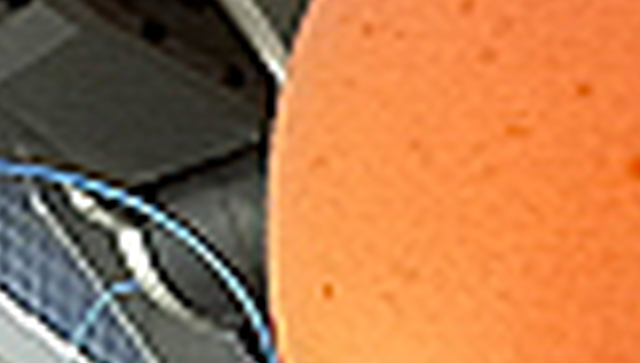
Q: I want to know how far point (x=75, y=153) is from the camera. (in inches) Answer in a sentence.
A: From where the picture was taken, point (x=75, y=153) is about 12.4 inches away.
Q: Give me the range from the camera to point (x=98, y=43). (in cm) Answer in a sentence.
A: From where the picture was taken, point (x=98, y=43) is about 25.0 centimetres away.
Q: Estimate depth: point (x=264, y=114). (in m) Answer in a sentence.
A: In this image, the depth of point (x=264, y=114) is roughly 0.264 metres.
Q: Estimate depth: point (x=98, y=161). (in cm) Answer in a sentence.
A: In this image, the depth of point (x=98, y=161) is roughly 31.7 centimetres.
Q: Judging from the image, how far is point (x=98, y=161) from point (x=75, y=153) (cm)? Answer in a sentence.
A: The vector from point (x=98, y=161) to point (x=75, y=153) has a length of 1.0 centimetres.
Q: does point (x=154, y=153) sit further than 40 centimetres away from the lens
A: No
